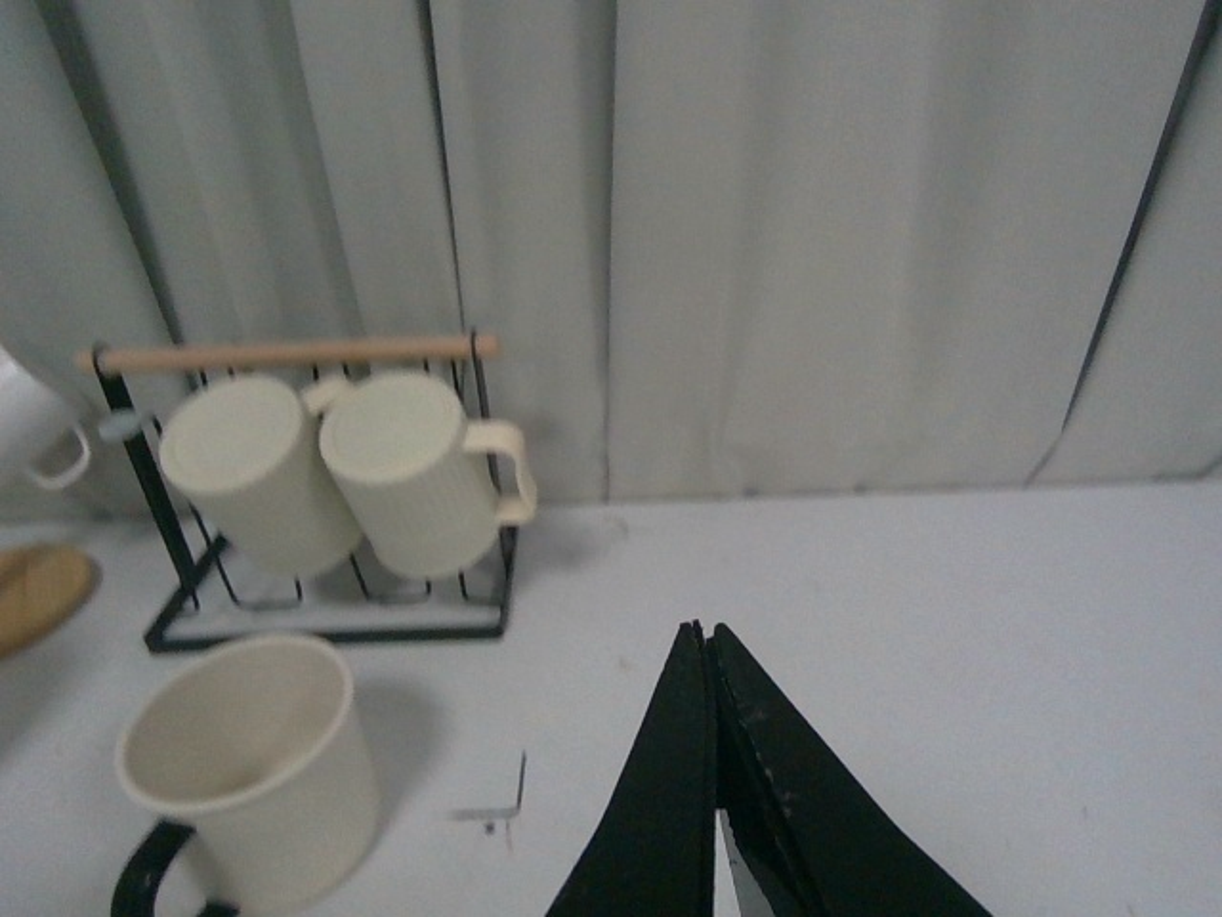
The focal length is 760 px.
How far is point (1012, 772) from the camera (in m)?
0.380
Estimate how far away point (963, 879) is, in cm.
33.5
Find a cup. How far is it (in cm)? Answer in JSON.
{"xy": [249, 755], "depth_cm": 36.8}
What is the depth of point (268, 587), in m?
0.506
